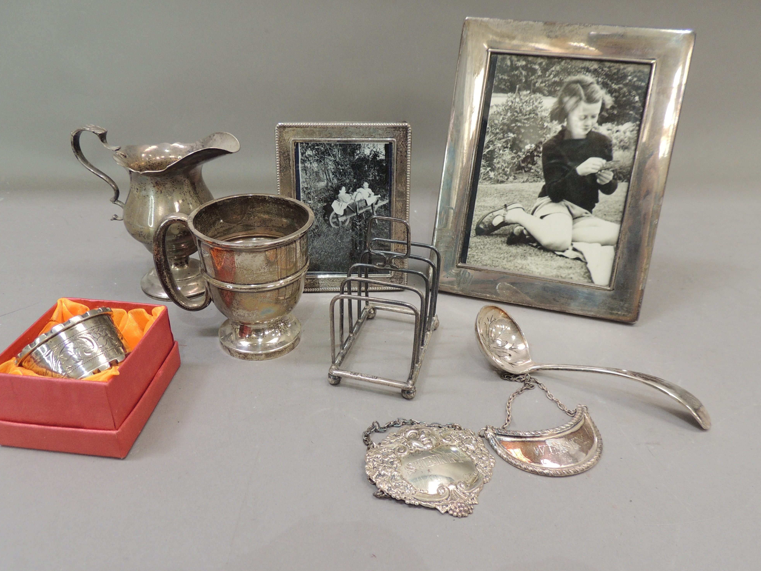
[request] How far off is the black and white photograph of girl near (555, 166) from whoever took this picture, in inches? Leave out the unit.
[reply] 16.1
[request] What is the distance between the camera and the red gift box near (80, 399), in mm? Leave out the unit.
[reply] 315
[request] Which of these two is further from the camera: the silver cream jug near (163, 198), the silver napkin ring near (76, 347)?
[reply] silver cream jug
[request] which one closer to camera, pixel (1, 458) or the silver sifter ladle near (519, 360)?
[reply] pixel (1, 458)
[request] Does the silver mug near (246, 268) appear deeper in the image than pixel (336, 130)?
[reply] no
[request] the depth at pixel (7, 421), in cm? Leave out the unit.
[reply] 32.5
